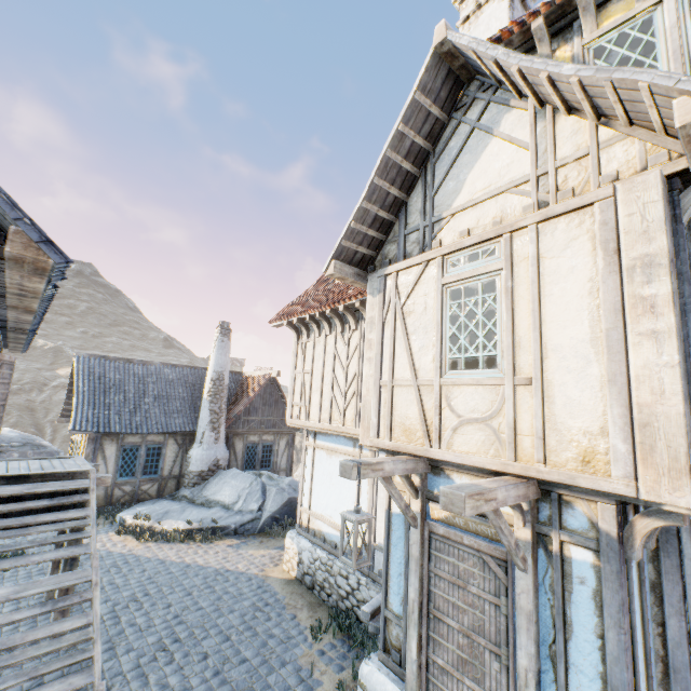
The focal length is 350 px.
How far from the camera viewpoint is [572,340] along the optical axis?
3.59 meters

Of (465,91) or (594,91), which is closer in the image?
(594,91)

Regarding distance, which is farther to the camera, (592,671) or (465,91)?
(465,91)

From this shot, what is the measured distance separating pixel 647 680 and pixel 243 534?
36.9ft

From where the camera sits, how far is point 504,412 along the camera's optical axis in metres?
4.02

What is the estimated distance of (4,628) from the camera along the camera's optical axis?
664 cm

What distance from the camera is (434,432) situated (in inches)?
184

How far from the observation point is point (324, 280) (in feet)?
37.3

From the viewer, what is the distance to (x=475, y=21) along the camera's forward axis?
26.4 feet

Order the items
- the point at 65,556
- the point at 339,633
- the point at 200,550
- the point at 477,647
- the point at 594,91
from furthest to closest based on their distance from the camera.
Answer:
1. the point at 200,550
2. the point at 339,633
3. the point at 65,556
4. the point at 477,647
5. the point at 594,91

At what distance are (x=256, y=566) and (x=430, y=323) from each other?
8.89 metres

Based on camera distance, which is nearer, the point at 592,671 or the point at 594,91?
the point at 592,671

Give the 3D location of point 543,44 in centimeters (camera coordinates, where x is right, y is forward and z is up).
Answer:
(271, 473, 412)

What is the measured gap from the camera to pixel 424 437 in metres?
4.80

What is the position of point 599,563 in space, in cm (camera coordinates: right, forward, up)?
(243, 330, -208)

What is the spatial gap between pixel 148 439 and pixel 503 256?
50.4ft

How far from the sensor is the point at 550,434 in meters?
3.62

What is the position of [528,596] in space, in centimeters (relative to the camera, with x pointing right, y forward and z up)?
(191, 360, -262)

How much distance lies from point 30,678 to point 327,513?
580 centimetres

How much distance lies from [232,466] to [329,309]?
11449mm

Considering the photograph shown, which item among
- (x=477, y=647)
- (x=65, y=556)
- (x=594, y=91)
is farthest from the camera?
(x=65, y=556)

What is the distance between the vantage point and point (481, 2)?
7.92 m

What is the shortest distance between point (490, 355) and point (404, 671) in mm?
4431
